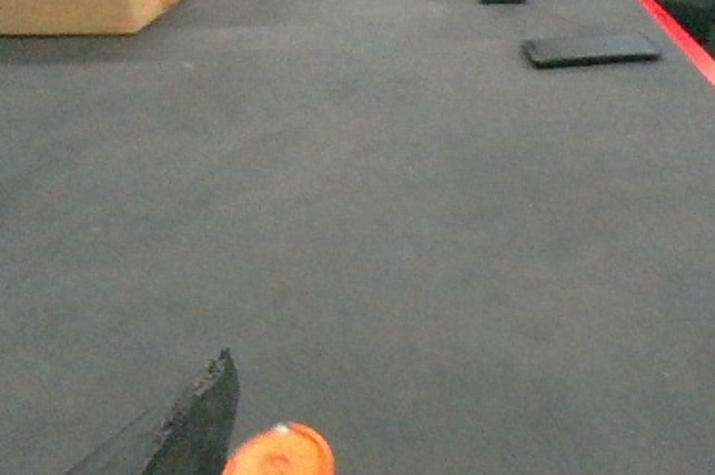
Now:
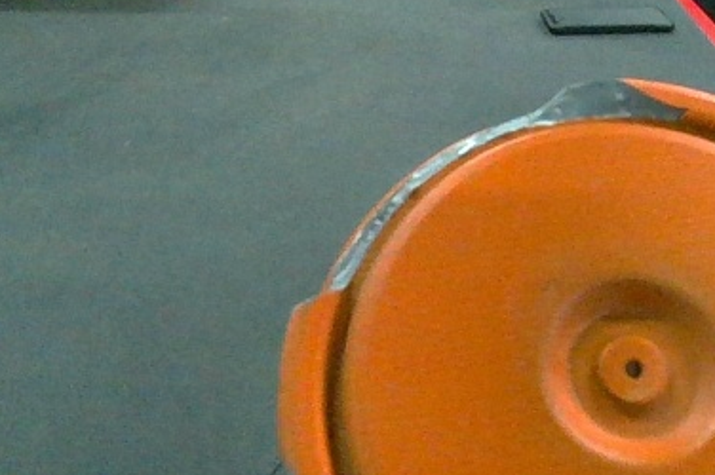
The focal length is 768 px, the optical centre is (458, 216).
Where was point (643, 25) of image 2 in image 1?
[630, 54]
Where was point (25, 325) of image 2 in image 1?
out of view
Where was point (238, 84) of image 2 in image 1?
[211, 147]
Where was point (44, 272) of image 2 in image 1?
[16, 407]
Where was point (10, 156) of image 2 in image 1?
out of view
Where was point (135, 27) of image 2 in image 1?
[94, 81]
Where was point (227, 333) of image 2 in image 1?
hidden
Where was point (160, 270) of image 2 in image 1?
[148, 396]
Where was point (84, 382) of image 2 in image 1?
out of view
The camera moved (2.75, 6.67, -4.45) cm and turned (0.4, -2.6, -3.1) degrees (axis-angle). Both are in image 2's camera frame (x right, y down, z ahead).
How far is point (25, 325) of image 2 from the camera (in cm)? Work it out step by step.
Match in image 1: out of view, so can't triangulate
Depth ≈ 46.2 cm
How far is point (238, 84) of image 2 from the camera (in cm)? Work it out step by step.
Match in image 1: (211, 147)
Lens distortion: small
With the camera's turn undone = (211, 147) rotated by (-0.4, 2.6, 3.1) degrees = (253, 141)
Parallax in y = 141 - 84 = 57 px
Pixels from centre = 141 - 216 = -75 px
Depth = (focal length × move down - pixels from centre × move ahead) / parallax = (768 × 6.67 - (-75) × (-4.45)) / 57 = (5122.56 - 333.75) / 57 = 4788.81 / 57 = 84.0 cm
